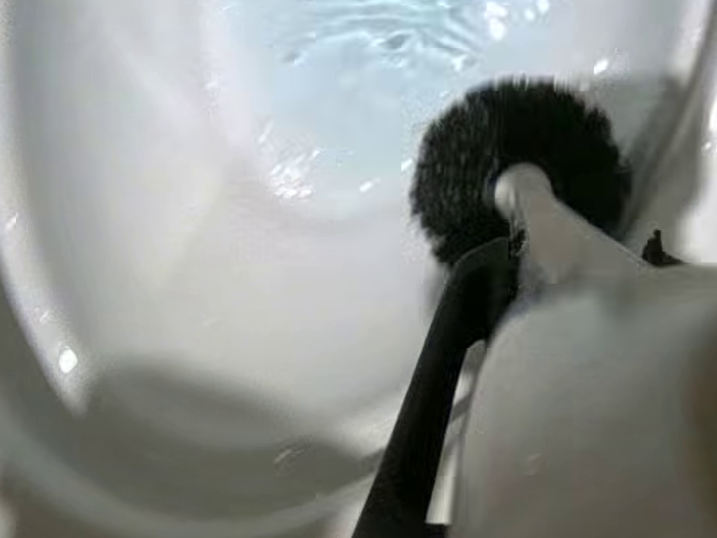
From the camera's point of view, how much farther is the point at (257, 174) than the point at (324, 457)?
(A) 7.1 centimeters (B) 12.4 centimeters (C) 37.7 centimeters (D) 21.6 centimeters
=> A
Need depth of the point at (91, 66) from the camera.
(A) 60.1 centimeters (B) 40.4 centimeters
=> B
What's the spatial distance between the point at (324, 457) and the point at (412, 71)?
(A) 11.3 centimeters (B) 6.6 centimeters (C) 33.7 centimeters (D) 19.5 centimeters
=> D
